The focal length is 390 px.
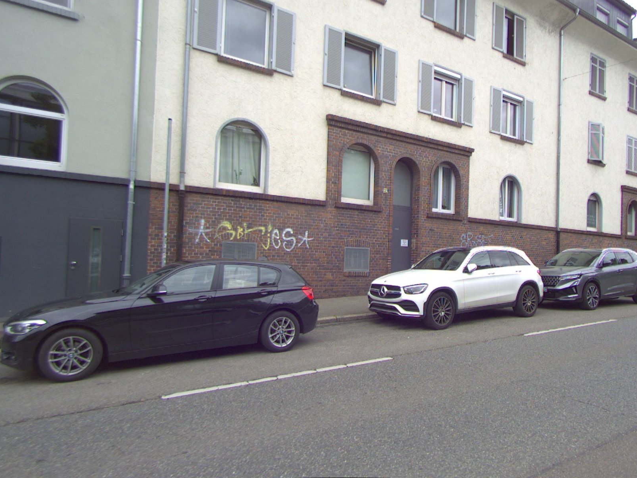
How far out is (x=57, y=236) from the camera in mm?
8402

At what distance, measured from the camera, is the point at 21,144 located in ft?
40.0

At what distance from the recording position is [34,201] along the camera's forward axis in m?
8.26

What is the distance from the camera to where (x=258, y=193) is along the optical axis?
33.9 feet

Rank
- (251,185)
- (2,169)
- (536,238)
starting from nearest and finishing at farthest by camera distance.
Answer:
(2,169) < (251,185) < (536,238)

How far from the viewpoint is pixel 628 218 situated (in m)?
19.7

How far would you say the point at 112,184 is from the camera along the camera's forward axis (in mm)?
8910

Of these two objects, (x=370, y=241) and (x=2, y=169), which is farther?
(x=370, y=241)

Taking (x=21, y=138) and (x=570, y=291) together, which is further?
(x=21, y=138)

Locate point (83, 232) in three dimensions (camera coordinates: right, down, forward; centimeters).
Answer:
(-492, -13, 861)

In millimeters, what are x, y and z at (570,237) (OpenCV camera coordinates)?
(11255, -73, 16747)

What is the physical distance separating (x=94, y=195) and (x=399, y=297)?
6.73 meters

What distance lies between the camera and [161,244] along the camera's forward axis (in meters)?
9.07

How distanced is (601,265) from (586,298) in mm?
1128

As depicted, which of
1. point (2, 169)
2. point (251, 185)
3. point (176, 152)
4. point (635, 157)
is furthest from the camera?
point (635, 157)

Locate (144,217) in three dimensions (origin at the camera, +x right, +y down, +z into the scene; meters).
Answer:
(-3.89, -0.47, 9.12)

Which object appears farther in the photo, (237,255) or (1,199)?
(237,255)

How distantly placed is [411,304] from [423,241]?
18.9 feet

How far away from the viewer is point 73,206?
855 centimetres

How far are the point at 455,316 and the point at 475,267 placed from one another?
119 cm

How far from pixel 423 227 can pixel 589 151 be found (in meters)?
10.8

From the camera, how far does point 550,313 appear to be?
8944 mm

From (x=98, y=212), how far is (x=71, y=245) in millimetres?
834
